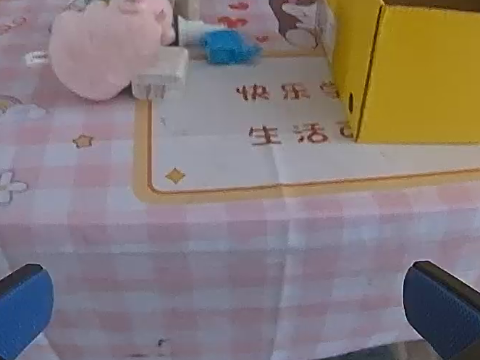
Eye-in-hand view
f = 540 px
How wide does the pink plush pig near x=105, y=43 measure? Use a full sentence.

The pink plush pig near x=105, y=43 measures 74mm across.

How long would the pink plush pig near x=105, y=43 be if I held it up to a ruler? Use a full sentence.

In real life, the pink plush pig near x=105, y=43 is about 107mm long.

